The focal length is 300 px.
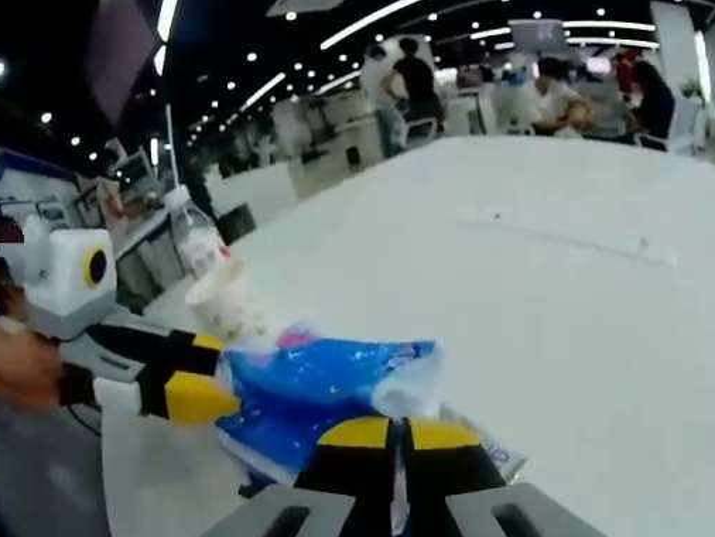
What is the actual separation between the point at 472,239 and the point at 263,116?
515.6 cm

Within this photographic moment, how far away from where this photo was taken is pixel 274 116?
177.74 inches

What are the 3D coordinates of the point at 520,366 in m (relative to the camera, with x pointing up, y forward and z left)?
(-0.067, 0.176, -0.111)

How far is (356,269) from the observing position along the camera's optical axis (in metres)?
0.366

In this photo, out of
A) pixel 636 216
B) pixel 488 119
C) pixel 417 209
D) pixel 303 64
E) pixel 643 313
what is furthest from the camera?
pixel 303 64

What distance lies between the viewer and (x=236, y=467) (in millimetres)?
177

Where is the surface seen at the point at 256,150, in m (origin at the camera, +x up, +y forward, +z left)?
(1.960, 4.542, 1.717)

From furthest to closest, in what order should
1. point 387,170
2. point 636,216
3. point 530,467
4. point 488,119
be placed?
point 488,119, point 387,170, point 636,216, point 530,467

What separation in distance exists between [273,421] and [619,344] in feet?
0.772

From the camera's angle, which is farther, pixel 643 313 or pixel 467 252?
pixel 467 252

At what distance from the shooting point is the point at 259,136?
4.528 meters

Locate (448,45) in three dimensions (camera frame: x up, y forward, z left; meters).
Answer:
(2.572, 2.616, -0.932)

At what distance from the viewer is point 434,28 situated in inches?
138.29

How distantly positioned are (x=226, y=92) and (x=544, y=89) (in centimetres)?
462.4

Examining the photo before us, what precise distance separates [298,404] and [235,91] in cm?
543.6

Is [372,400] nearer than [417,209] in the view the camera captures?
Yes

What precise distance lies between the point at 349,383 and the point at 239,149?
5.169 meters

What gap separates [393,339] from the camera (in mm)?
243

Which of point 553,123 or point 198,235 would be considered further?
point 553,123

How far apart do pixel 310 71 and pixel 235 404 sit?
544.2 centimetres

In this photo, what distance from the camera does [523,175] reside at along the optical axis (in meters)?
0.476

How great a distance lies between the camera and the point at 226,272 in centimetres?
28.9

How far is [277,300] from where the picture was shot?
14.45 inches
